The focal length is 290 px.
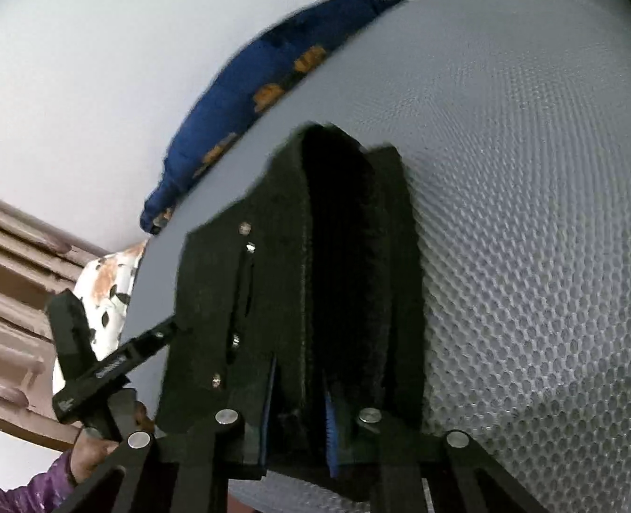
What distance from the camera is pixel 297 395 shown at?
0.292 feet

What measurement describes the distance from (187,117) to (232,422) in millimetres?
582

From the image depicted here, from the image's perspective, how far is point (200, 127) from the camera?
48.3 centimetres

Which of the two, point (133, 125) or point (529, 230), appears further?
point (133, 125)

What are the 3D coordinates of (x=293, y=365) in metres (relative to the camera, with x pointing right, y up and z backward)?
(-0.007, -0.038, -0.096)

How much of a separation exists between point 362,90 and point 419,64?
0.069 m

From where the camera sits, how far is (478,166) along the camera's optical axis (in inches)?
5.66

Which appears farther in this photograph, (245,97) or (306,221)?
(245,97)

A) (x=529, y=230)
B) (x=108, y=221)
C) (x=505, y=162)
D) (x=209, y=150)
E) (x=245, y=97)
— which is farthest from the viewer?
(x=108, y=221)

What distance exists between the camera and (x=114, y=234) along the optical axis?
1010 millimetres

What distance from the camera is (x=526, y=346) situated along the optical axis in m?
0.094

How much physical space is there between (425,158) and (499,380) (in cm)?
13.9

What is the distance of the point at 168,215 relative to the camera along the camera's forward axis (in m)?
0.717

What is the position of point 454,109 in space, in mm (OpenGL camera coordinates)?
(99, 106, -171)

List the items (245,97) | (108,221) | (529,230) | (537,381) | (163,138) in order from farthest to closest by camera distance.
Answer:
(108,221), (163,138), (245,97), (529,230), (537,381)

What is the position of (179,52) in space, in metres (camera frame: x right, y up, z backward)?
(-0.259, 0.416, -0.426)

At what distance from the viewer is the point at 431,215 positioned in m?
0.156

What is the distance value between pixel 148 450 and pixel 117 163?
889 millimetres

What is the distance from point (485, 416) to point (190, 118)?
600 millimetres

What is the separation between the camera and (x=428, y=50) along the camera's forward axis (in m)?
0.218

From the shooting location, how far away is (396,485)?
0.046 metres

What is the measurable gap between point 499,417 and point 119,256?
106.3cm
